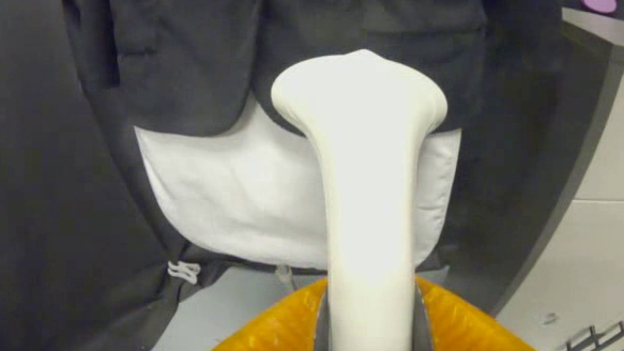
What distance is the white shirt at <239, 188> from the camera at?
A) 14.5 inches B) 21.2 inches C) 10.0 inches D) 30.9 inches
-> A
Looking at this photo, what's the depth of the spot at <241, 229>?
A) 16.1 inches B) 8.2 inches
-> A
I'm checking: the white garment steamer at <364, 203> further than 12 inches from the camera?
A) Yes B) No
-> B
